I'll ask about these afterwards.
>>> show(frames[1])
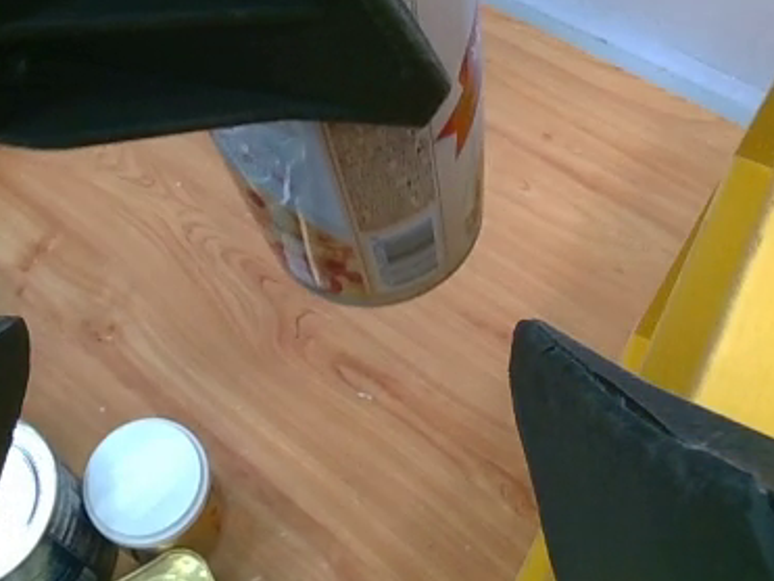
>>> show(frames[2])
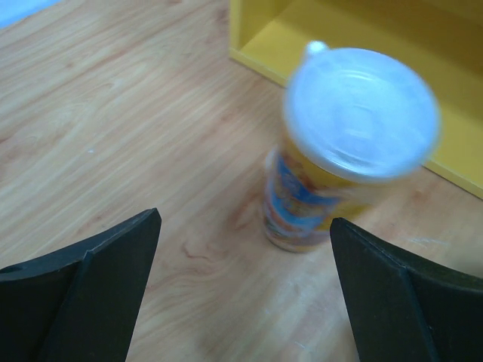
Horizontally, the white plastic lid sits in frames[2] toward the right.
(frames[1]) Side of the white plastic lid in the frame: left.
